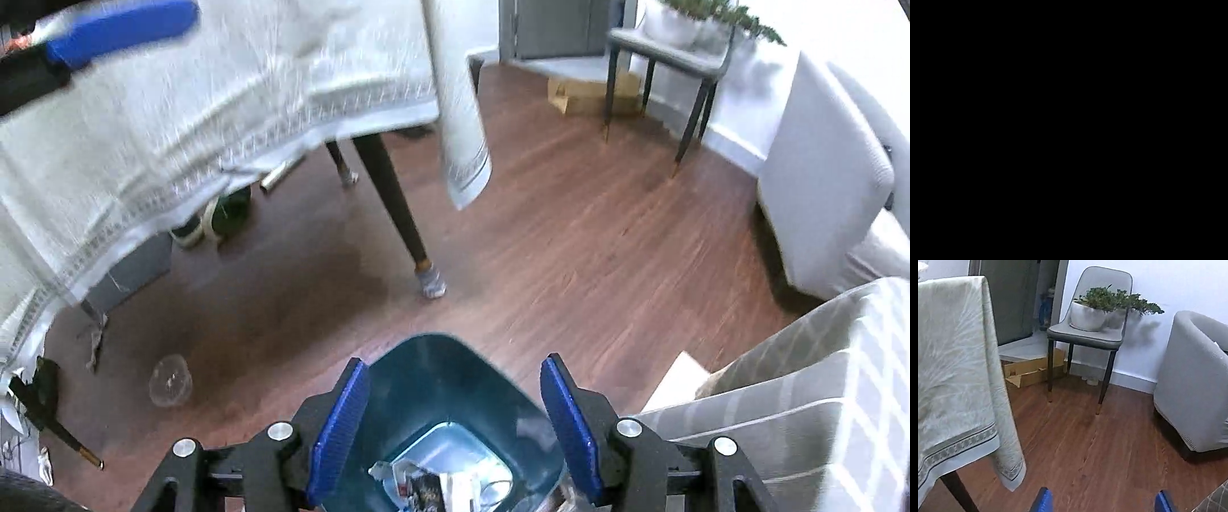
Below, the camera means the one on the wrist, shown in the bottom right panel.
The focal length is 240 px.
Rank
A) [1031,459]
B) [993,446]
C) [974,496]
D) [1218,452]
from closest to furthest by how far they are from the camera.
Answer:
[993,446]
[974,496]
[1031,459]
[1218,452]

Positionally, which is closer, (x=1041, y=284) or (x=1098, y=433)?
(x=1098, y=433)

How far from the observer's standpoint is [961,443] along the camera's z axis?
0.345m

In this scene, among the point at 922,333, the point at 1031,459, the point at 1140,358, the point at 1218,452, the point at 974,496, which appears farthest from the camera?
the point at 1140,358

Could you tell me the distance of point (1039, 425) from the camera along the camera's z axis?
1239 mm

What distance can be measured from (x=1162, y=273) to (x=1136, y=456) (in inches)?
46.16

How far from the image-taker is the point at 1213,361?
89.7cm

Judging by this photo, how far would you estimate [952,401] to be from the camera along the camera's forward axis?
1.057 ft

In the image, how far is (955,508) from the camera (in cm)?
72.0

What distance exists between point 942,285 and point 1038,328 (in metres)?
2.696

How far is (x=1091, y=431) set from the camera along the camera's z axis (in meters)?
1.239

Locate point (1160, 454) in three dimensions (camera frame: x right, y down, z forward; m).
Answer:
(0.431, 0.334, 1.115)

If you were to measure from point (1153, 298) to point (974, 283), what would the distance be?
143.3cm

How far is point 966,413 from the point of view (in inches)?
13.54

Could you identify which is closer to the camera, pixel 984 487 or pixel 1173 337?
pixel 984 487

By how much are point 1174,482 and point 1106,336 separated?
2.707ft

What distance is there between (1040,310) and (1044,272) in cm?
46.5

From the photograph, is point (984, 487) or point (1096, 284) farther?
point (1096, 284)

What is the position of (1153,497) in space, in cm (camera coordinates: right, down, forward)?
(31.8, 44.0, 86.2)

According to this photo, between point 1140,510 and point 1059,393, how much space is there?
0.945 metres

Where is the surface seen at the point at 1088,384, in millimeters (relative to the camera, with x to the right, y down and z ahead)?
(111, -13, 1758)

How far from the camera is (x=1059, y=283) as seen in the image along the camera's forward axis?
1656 millimetres

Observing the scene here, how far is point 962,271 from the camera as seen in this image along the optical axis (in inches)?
68.29
